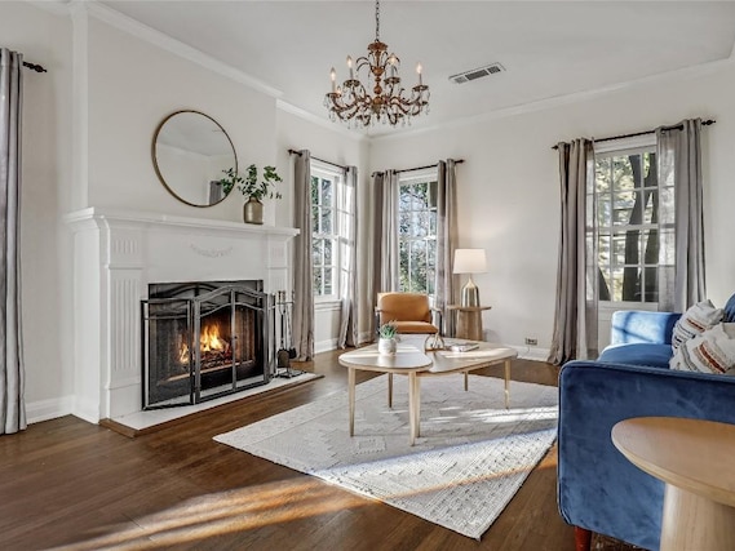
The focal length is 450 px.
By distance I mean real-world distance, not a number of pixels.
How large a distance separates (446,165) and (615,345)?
9.86 feet

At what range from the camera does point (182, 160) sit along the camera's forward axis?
3831 mm

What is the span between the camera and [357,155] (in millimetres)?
6277

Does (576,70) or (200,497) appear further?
(576,70)

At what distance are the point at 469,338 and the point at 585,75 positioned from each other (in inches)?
116

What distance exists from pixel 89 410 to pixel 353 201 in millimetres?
3841

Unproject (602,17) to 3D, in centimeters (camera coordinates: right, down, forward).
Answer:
(176, -193, 337)

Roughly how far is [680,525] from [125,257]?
132 inches

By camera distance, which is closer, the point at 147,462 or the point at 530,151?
the point at 147,462

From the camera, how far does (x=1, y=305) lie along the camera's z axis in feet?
9.35

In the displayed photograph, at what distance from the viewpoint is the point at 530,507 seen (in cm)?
201

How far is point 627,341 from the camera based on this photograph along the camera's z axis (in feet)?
11.9

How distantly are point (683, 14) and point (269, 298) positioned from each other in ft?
13.2

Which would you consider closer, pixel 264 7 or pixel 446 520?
pixel 446 520

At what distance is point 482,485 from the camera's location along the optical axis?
2.18m

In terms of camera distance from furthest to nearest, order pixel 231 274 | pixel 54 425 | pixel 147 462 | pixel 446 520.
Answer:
pixel 231 274
pixel 54 425
pixel 147 462
pixel 446 520

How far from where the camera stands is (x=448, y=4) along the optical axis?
10.4 feet

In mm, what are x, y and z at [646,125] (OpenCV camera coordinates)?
(2800, -1504, 4529)

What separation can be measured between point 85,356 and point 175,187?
148 centimetres

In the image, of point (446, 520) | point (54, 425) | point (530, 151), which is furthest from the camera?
point (530, 151)

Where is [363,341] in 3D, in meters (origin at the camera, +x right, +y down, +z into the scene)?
(-0.06, 0.92, 6.28)

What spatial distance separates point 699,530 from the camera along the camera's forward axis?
1.15 meters

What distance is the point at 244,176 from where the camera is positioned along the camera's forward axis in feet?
14.2
